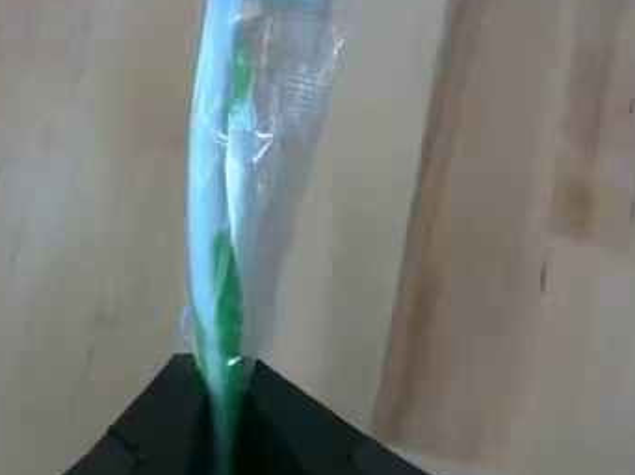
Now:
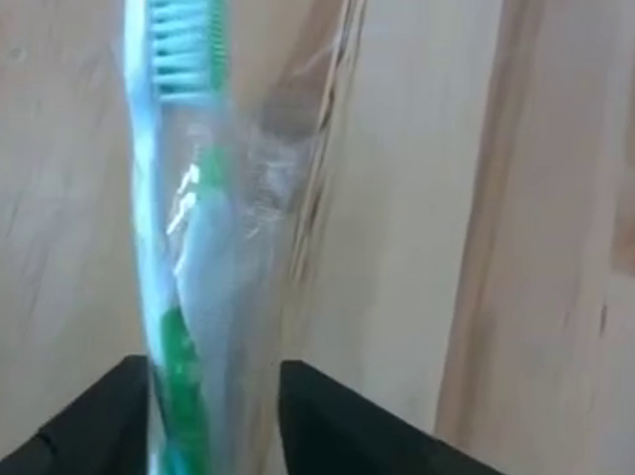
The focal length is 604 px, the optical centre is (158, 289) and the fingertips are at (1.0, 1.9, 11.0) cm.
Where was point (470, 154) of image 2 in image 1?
[417, 126]
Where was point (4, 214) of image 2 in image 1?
out of view
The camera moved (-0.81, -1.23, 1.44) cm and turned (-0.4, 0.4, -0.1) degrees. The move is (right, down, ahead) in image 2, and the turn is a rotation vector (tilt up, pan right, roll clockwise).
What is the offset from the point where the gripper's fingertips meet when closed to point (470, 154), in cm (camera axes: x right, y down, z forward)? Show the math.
Same point in image 1: (417, 126)
Lens distortion: small
Corrected for the turn = (417, 126) rotated by (0.4, -0.4, 0.1) degrees = (413, 122)
Disparity in x = 413 - 470 = -57 px
Pixels from centre = 413 - 158 = 255 px
Depth = (focal length * move right - pixels from centre * move ahead) / disparity = (604 * (-0.81) - 255 * 1.44) / (-57) = (-489.24 - 367.2) / (-57) = -856.44 / (-57) = 15.0 cm
Right of the camera = (x - centre x) * depth / focal length = (470 - 158) * 15.0 / 604 = 7.7 cm
Down from the camera = (y - centre y) * depth / focal length = (154 - 289) * 15.0 / 604 = -3.4 cm
From the fingertips = (right, down, depth) - fingertips = (7.7, -3.4, 15.0) - (1.0, 1.9, 11.0) = (6.7, -5.3, 4.0) cm
Is that point where the fingertips would close? no
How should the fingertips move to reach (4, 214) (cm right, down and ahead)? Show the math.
Same point in image 1: out of view, so can't triangulate
Depth by eye ≈ 12.1 cm
Right of the camera = (x - centre x) * depth / focal length = (4 - 158) * 12.1 / 604 = -3.1 cm
Down from the camera = (y - centre y) * depth / focal length = (214 - 289) * 12.1 / 604 = -1.5 cm
From the fingertips = (right, down, depth) - fingertips = (-3.1, -1.5, 12.1) - (1.0, 1.9, 11.0) = (-4.1, -3.4, 1.1) cm
Is that point where the fingertips would close? no
